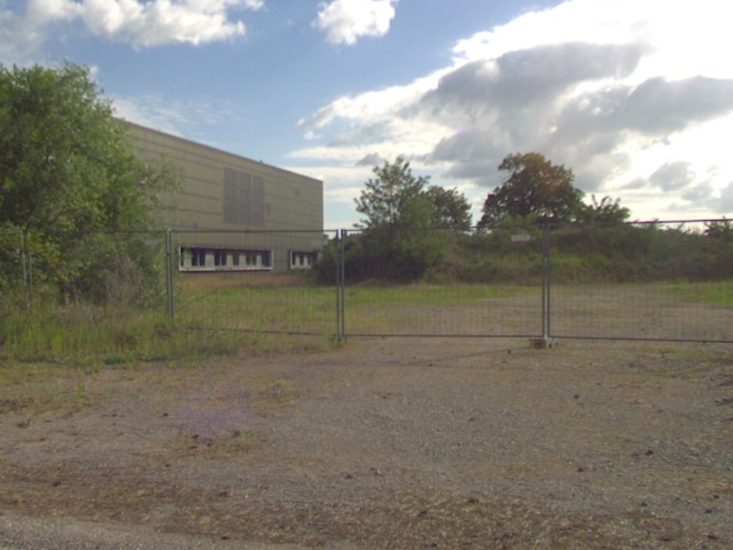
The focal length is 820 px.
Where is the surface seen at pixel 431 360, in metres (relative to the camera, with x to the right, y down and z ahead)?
(0.93, 1.20, 12.11)

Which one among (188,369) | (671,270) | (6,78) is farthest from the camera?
(671,270)

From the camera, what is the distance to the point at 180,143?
57.8 metres

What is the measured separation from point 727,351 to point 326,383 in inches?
241

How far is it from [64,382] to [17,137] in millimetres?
11028

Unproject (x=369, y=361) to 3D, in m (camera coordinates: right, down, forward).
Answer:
(0.03, 1.21, 12.07)

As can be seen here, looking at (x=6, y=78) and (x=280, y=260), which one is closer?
(x=6, y=78)

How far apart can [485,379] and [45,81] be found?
15.2 metres

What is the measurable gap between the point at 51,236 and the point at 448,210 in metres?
61.3

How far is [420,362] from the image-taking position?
12.0 metres

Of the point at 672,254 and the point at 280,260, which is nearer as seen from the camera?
the point at 672,254

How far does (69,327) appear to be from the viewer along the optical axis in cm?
1467

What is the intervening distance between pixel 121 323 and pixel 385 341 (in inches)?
190

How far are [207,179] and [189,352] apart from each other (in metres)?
50.7

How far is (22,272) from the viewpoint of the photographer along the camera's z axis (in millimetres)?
18740

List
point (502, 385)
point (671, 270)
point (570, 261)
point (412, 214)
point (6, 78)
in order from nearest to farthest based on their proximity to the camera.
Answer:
point (502, 385) → point (6, 78) → point (412, 214) → point (570, 261) → point (671, 270)

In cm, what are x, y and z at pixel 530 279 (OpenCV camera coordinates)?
(1038, 28, 5392)

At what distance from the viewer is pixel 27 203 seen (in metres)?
18.0

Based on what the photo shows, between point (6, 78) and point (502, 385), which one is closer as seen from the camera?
point (502, 385)

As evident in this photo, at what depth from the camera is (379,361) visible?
39.7 feet

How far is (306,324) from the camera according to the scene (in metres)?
17.4

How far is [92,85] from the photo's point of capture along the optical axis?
1989 centimetres

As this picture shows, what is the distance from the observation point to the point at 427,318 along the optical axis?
812 inches
